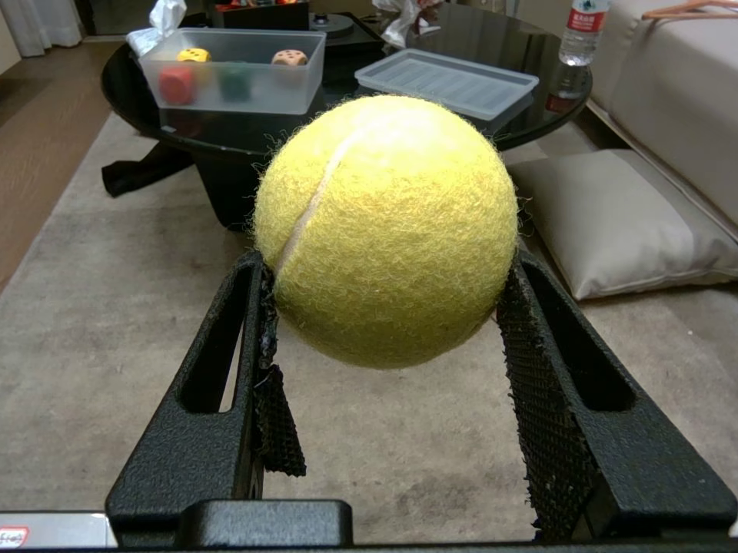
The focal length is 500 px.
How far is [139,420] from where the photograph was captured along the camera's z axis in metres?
0.812

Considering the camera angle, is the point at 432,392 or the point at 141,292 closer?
the point at 432,392

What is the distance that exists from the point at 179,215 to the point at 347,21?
24.22 inches

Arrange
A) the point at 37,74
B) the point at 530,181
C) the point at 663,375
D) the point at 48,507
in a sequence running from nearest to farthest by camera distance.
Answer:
the point at 48,507
the point at 663,375
the point at 530,181
the point at 37,74

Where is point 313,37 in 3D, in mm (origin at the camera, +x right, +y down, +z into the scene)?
(-94, -401, 827)

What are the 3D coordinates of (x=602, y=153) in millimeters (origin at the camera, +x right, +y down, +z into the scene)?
(578, -309, 1281)

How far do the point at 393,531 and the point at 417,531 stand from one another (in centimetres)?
3.4

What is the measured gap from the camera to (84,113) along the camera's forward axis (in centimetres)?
173.0

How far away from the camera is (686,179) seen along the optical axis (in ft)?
3.759

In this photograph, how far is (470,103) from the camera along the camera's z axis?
80.1cm

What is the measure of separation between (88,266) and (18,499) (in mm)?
546

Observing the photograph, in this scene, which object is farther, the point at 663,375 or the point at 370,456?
the point at 663,375

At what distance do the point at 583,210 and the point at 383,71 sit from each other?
0.537 meters

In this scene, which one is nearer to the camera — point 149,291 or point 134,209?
point 149,291

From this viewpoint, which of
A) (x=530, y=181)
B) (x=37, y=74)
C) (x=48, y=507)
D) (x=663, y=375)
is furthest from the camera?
(x=37, y=74)

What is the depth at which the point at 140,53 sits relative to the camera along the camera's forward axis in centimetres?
89.7

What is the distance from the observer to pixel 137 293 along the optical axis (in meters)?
1.039

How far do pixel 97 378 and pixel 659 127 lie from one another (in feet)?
4.368

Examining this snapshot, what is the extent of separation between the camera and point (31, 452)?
2.503ft

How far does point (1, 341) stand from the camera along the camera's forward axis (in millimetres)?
930

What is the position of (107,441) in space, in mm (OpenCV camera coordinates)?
(-424, 266, 784)

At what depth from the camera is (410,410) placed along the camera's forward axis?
845 mm

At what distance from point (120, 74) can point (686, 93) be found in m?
1.159
